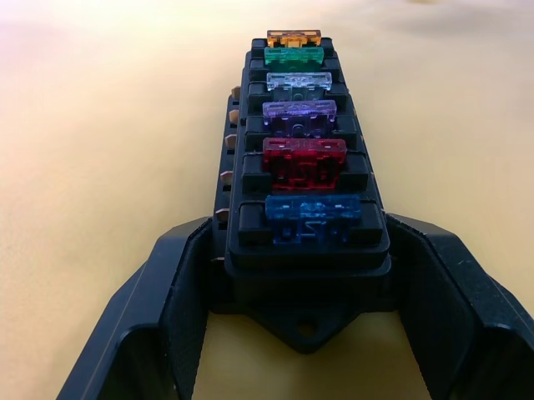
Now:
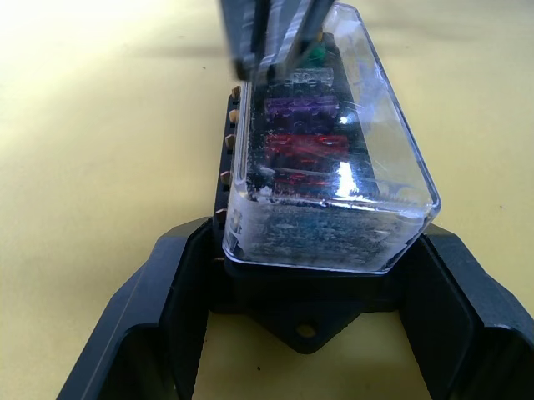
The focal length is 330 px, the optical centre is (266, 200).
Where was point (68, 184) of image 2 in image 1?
[134, 172]
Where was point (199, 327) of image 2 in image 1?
on the gripper
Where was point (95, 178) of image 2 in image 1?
[159, 174]
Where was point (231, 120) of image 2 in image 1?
on the gripper
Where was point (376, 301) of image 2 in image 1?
on the gripper
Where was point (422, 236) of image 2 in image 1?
on the gripper
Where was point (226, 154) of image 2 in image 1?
on the gripper
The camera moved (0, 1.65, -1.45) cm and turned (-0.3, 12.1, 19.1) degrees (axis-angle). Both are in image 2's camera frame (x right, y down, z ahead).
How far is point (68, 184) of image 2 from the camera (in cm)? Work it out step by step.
Same point in image 1: (134, 172)
Lens distortion: small
Without the rotation = (134, 172) rotated by (0.3, -12.1, -19.1) degrees = (43, 229)
Disparity in y = 229 − 184 = 45 px
Pixels from centre = 229 − 200 = 29 px
Depth = (focal length × move down − pixels from centre × move ahead) ÷ disparity = (330 × 1.65 − 29 × (-1.45)) ÷ 45 = (544.5 − (-42.05)) ÷ 45 = 586.55 ÷ 45 = 13.0 cm
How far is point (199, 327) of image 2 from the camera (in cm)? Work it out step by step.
Same point in image 1: it moves with the camera, so can't triangulate
Estimated depth ≈ 7.5 cm
